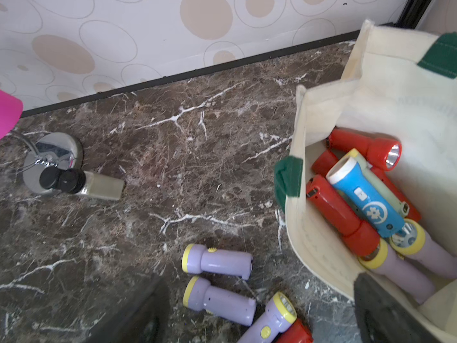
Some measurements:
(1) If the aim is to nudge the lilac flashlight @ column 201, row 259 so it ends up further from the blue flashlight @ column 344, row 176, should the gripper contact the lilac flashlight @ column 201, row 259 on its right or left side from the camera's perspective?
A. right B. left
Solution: A.
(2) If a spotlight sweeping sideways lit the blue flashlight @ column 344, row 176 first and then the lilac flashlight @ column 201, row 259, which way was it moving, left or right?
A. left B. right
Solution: A.
